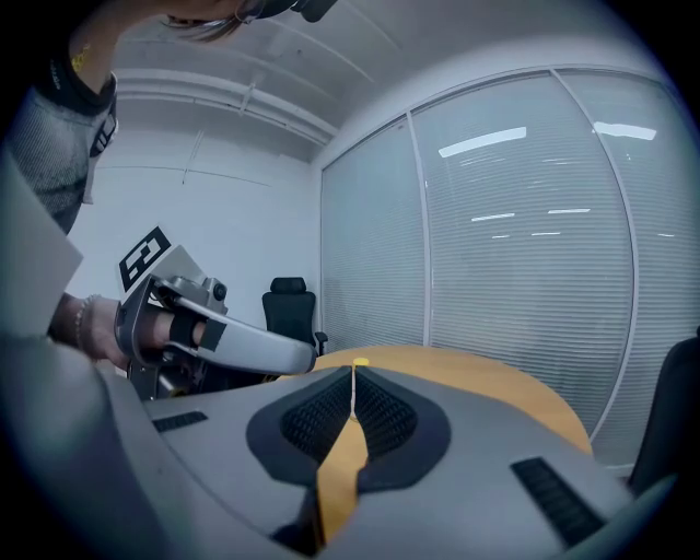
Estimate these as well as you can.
Operator: Which would the camera see as farther away: the spot at pixel 246,283 or the spot at pixel 386,172? Use a full sentence.
Robot: Of the spot at pixel 246,283 and the spot at pixel 386,172, the one sitting further away is the spot at pixel 246,283.
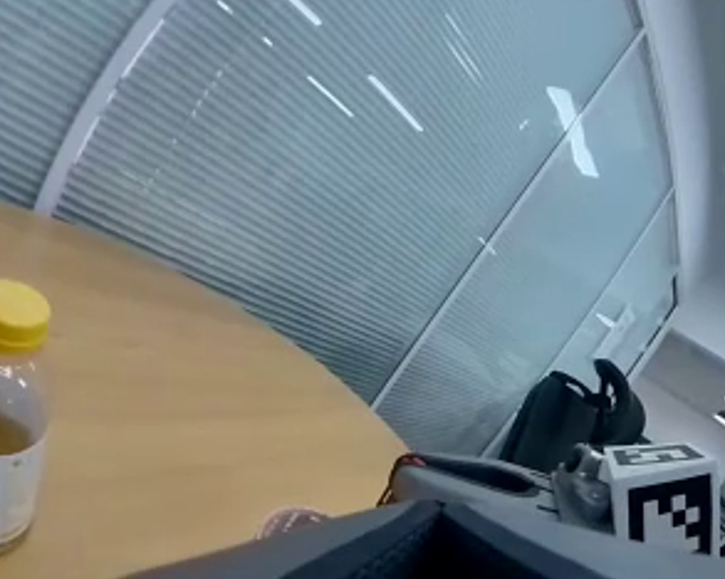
Operator: Which would the camera see as farther away: the spot at pixel 518,389 or the spot at pixel 622,313? Use a full sentence.
Robot: Of the spot at pixel 518,389 and the spot at pixel 622,313, the one sitting further away is the spot at pixel 622,313.
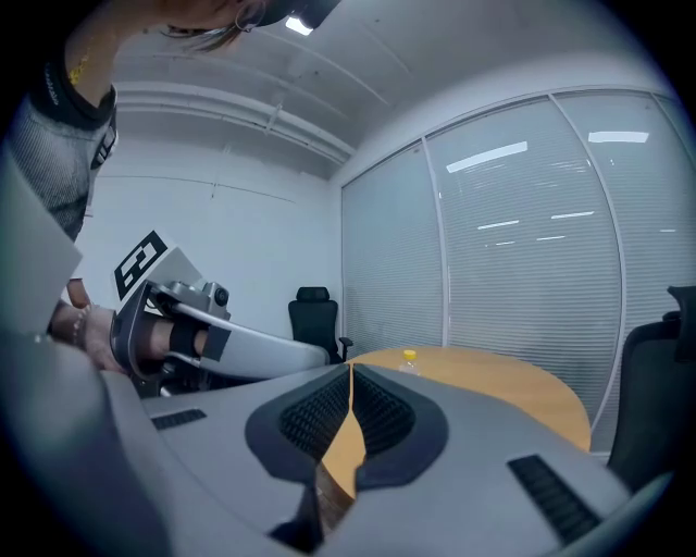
Operator: Which would the camera see as farther away: the spot at pixel 433,305 or the spot at pixel 285,257? Use a full sentence.
Robot: Of the spot at pixel 433,305 and the spot at pixel 285,257, the one sitting further away is the spot at pixel 285,257.
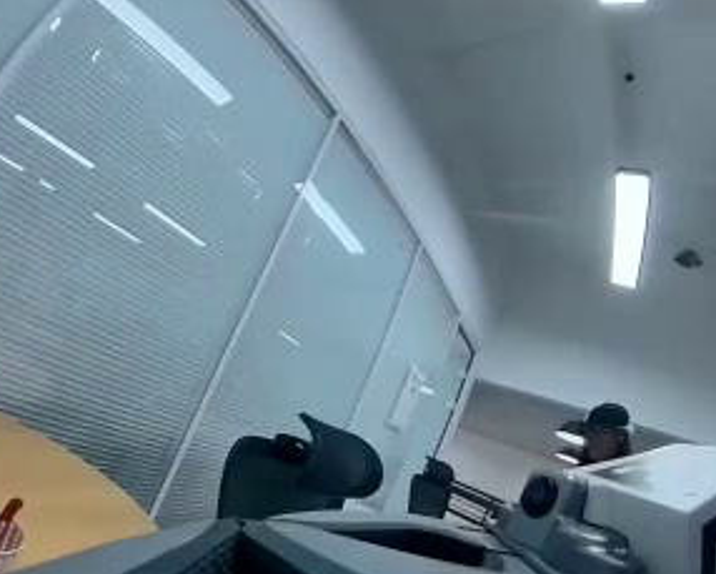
Operator: Which would the camera see as farther away: the spot at pixel 53,457 or the spot at pixel 386,452? Use a full sentence.
Robot: Of the spot at pixel 53,457 and the spot at pixel 386,452, the one sitting further away is the spot at pixel 386,452.
